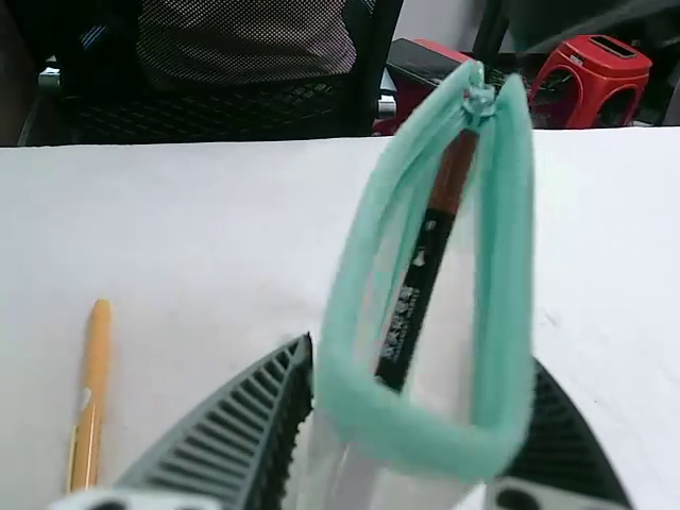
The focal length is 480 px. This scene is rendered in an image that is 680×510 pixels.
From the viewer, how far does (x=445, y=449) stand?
0.09 meters

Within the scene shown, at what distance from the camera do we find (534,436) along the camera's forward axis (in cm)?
9.1

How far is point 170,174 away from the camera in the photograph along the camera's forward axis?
1.378 ft

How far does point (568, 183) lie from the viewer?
0.43 meters

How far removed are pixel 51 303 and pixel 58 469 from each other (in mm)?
118

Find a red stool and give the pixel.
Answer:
(595, 64)

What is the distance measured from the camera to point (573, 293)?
342 millimetres

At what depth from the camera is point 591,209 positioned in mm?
405

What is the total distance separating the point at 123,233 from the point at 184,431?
1.044 feet

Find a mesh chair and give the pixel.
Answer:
(245,64)

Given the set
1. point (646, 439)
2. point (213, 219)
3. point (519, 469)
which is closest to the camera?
point (519, 469)

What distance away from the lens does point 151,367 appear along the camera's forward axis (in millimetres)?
295

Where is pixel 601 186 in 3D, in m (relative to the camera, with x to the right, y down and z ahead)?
(0.230, -0.062, 0.427)

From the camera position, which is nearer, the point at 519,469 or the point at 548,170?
the point at 519,469

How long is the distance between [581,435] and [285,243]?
296 millimetres

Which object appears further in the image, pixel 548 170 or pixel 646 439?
pixel 548 170

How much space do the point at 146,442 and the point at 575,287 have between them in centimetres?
29.8

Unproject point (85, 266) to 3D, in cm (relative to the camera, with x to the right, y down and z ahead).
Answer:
(-18.5, 0.7, 34.8)

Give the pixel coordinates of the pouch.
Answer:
[504,276]

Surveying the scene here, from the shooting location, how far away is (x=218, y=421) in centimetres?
9.4
